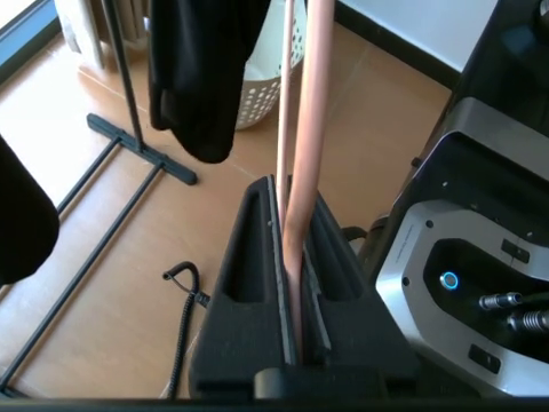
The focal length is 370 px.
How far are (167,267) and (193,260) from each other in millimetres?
77

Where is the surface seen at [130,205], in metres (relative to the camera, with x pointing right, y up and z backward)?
(-0.430, 0.002, -1.086)

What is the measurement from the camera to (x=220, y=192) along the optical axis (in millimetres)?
1167

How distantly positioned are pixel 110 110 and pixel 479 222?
1154mm

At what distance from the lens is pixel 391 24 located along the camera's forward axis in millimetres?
1426

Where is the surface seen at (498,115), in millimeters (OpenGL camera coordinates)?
(229, 94, -394)

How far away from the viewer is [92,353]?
37.00 inches

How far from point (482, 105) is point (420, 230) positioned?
15.8 cm

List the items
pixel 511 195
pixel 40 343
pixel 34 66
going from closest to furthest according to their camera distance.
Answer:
pixel 511 195
pixel 40 343
pixel 34 66

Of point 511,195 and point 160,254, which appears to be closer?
point 511,195

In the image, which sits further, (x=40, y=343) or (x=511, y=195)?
(x=40, y=343)

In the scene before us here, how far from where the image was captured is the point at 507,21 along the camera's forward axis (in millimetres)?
453

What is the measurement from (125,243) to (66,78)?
0.62m

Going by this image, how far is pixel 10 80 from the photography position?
1.17 meters

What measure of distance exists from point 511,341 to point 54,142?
4.038ft

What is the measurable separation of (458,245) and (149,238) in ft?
2.96

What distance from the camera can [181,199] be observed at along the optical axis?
113.6 centimetres

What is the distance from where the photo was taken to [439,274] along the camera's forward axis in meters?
0.34

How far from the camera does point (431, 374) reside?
1.023 ft

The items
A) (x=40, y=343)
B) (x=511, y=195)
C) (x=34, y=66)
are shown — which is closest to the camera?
(x=511, y=195)

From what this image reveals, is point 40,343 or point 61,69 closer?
point 40,343

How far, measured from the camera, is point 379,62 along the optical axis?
1.50 m

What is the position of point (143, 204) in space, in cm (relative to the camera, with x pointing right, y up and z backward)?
(-39.9, 0.6, -110.7)
